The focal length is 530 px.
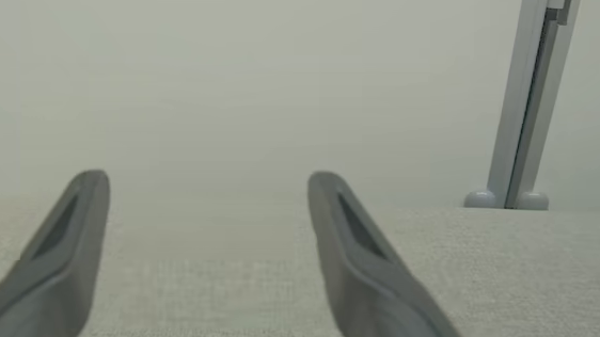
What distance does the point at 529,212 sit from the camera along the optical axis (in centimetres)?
46.8

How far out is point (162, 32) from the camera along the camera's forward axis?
0.67 meters

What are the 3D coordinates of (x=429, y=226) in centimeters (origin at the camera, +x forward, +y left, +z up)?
(43.5, -10.2, -4.7)

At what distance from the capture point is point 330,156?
2.456ft

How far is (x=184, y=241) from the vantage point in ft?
1.30

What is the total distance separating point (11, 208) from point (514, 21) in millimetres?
610

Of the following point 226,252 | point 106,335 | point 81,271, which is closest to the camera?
point 81,271

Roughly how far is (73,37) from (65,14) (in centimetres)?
3.3

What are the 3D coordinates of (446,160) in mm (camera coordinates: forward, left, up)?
(750, -198, 11)

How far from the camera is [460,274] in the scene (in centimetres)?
36.8

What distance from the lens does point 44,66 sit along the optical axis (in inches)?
27.33

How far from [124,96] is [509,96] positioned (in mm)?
517

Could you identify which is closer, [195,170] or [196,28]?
[196,28]

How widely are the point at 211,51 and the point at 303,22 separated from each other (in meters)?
0.13

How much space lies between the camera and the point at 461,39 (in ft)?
2.23

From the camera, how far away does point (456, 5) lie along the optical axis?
0.66 metres

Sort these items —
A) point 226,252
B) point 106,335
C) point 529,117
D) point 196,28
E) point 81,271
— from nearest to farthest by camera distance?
point 81,271 → point 106,335 → point 226,252 → point 196,28 → point 529,117

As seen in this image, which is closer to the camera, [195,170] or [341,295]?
[341,295]

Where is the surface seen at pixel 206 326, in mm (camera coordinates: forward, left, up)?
(308, 56, -95)

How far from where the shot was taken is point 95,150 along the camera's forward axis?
0.75 m

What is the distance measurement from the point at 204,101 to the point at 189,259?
383 mm

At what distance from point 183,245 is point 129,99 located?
1.284 feet
